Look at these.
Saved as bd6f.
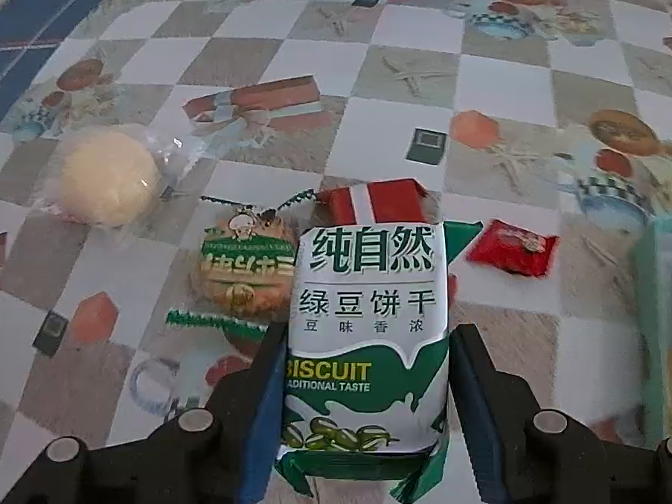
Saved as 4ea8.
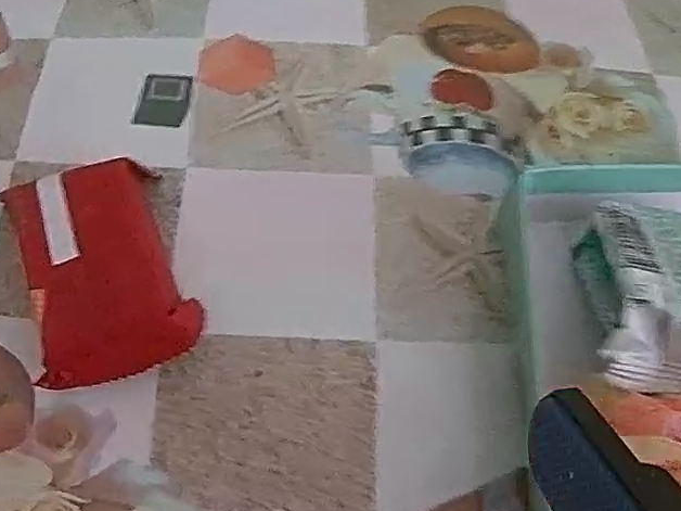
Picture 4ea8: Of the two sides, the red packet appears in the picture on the left.
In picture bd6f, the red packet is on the right.
